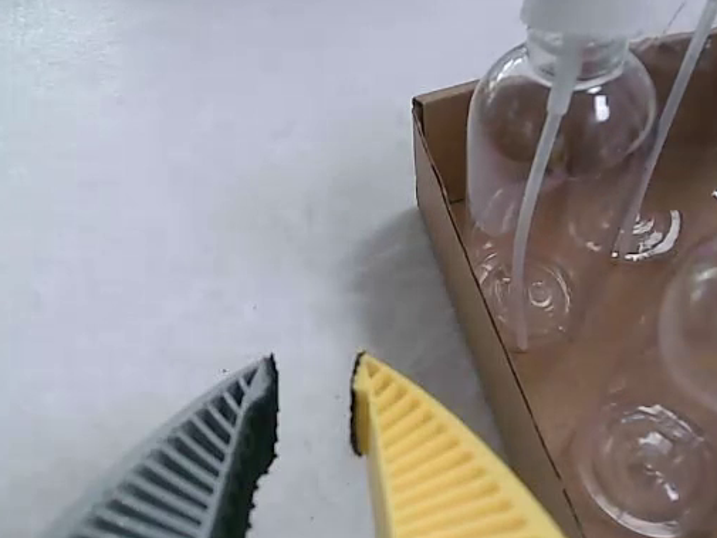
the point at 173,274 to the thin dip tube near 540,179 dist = 6 in
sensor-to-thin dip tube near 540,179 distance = 6 in
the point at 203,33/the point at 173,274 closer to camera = the point at 173,274
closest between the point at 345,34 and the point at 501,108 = the point at 501,108
